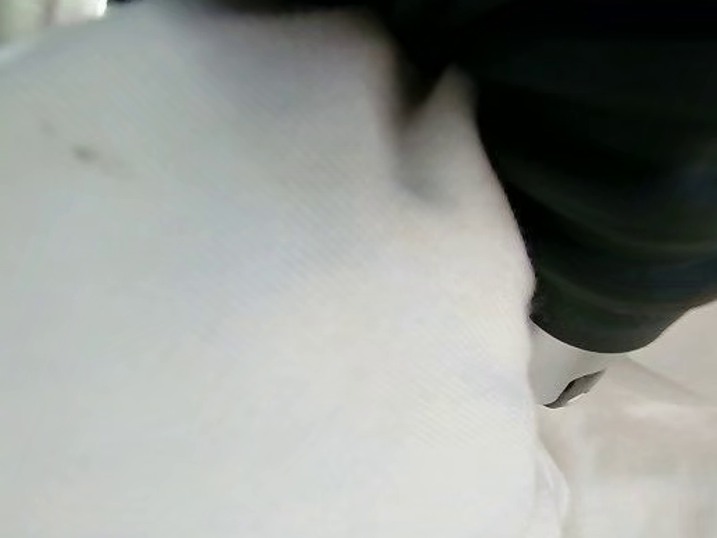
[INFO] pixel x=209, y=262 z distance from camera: 2.1 inches.
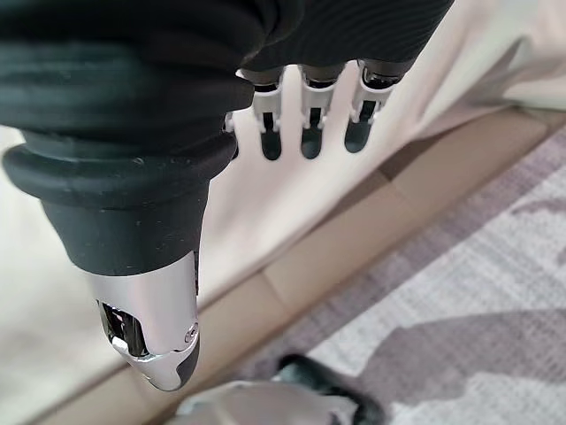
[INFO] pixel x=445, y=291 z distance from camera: 22.0 inches.
